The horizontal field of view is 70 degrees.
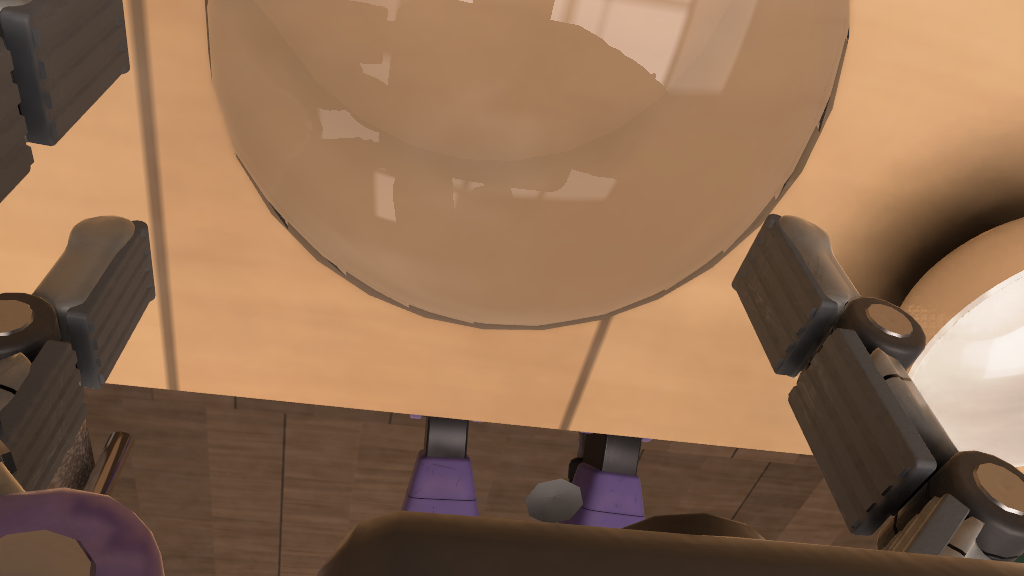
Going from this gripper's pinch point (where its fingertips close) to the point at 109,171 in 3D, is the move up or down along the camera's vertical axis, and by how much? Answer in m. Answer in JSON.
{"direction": "up", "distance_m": 0.023}

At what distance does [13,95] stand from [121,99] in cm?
16.4

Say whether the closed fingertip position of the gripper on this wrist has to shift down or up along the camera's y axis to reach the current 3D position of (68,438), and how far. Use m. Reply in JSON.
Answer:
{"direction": "down", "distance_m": 0.044}

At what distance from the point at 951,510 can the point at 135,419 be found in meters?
1.668

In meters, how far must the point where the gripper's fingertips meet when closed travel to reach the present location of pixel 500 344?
0.170

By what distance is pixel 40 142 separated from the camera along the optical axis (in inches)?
4.22

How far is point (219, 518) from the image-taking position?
1.744m

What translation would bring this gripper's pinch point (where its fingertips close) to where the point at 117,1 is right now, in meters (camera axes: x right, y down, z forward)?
(-0.055, -0.029, -0.033)

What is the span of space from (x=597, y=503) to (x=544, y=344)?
557 millimetres

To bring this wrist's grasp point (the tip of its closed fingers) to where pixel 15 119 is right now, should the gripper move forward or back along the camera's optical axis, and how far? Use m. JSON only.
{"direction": "back", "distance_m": 0.057}

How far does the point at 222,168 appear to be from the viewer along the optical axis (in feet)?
0.845

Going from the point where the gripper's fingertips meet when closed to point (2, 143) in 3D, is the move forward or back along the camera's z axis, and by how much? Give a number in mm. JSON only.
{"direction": "back", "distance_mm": 60}

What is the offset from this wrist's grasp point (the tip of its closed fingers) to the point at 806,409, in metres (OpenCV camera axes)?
(0.064, 0.041, -0.018)

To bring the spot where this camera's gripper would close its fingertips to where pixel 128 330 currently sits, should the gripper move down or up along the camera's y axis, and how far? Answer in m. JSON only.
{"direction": "down", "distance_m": 0.027}

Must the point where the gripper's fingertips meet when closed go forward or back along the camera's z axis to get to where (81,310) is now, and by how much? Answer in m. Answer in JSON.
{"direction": "back", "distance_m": 0.023}

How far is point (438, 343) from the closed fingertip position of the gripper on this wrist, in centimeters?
16.9

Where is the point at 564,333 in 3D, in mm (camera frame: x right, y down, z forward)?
(23, 20, 316)

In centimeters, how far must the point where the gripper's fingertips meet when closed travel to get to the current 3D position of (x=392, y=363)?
18.1

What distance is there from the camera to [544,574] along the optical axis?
0.97 inches

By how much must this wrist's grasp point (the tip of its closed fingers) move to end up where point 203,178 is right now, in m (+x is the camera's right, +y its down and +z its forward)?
(-0.101, -0.021, 0.107)
